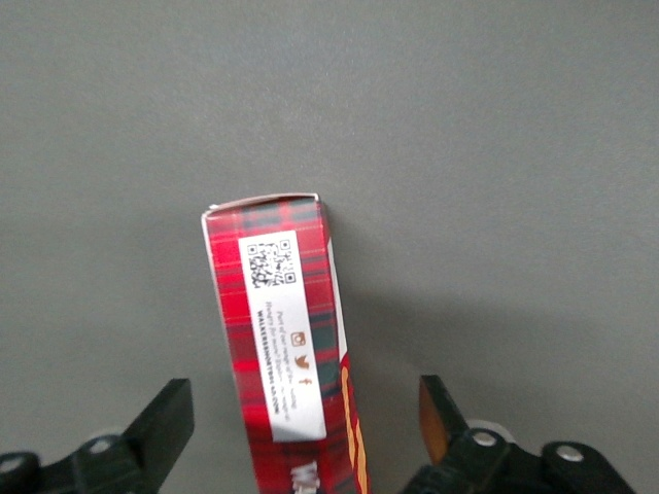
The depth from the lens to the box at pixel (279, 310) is 5 inches.
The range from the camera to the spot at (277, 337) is 5 inches.
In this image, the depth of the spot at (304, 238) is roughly 5 inches.
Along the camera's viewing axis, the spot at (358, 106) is 9 inches out.
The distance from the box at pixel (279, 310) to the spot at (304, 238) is 1 inch.
